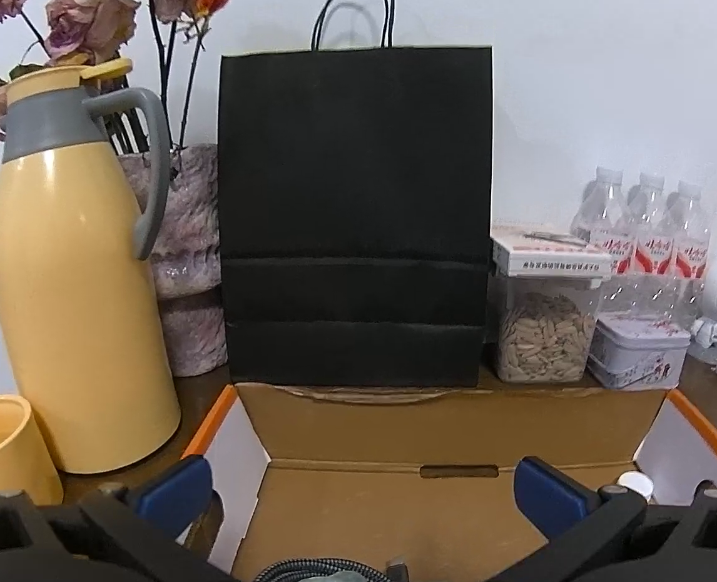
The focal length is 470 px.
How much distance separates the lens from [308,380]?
0.463 meters

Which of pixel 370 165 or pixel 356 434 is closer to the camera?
pixel 356 434

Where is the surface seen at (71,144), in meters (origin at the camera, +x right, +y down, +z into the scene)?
(-0.205, -0.112, 0.278)

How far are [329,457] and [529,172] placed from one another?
39.0 cm

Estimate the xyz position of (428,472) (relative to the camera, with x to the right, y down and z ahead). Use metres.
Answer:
(0.051, 0.132, 0.319)

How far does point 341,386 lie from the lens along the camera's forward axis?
46.4 centimetres

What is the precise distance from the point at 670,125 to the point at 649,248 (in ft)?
0.572

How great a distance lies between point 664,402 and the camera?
290 mm

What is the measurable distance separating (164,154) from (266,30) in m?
0.270

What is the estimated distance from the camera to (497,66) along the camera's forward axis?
47.3cm

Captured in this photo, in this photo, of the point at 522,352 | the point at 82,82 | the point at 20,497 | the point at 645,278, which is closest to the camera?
the point at 20,497

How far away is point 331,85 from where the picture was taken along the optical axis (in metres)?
0.394

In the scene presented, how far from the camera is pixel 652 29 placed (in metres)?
0.436

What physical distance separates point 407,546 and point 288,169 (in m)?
0.327

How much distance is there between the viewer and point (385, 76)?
0.387 metres

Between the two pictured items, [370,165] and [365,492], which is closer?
[365,492]

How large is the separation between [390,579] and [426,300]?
0.269 metres

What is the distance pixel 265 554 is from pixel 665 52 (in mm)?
684

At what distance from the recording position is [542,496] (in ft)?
0.366

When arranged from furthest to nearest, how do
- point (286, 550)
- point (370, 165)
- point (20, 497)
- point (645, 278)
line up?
point (645, 278) → point (370, 165) → point (286, 550) → point (20, 497)

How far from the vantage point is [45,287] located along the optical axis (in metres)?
0.271

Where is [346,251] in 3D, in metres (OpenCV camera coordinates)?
(-0.011, -0.037, 0.431)

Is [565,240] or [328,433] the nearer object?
[328,433]
